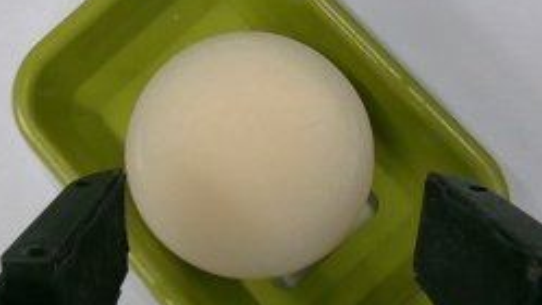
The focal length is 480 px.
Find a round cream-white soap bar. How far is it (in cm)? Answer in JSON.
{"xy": [251, 147], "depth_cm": 11.7}
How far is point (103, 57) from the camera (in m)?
0.151
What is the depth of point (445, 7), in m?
0.161
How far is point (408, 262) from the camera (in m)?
0.139
